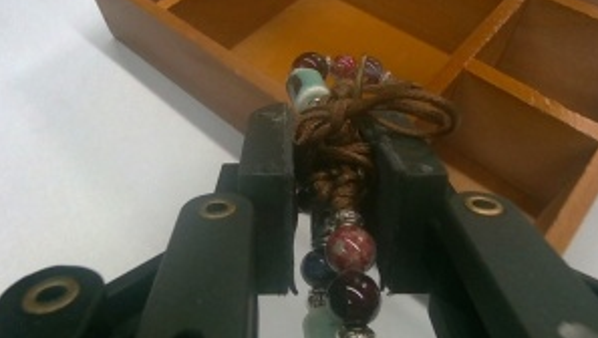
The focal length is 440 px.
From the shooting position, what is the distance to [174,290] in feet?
0.19

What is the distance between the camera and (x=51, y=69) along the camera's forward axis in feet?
0.84

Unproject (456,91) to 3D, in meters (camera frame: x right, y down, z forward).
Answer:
(0.067, -0.033, 0.185)

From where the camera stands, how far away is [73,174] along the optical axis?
0.22 metres

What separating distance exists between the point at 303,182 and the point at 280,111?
0.059ft

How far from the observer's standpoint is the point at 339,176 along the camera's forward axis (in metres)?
0.09

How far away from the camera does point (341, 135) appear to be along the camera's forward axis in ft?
0.32

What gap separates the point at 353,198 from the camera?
0.09 meters

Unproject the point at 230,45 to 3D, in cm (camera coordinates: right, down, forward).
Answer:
(-4.0, -7.3, 25.4)

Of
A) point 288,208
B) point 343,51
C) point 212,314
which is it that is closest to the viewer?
point 212,314

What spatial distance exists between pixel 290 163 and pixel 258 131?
0.01 meters

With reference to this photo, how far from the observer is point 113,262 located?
7.53 inches

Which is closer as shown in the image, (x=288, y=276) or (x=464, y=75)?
(x=288, y=276)

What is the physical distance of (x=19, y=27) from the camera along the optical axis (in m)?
0.28

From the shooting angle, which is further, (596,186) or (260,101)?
(260,101)

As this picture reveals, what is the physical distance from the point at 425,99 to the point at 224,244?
5.7 centimetres

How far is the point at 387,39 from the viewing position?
0.26 meters

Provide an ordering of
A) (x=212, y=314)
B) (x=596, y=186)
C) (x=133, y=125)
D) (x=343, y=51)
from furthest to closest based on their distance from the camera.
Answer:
(x=343, y=51)
(x=133, y=125)
(x=596, y=186)
(x=212, y=314)

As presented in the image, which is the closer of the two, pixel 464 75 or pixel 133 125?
pixel 464 75

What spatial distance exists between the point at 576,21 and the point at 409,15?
86mm

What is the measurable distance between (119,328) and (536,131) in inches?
6.48

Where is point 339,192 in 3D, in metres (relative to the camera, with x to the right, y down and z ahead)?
(0.008, 0.005, 0.093)

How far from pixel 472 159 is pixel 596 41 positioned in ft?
0.25
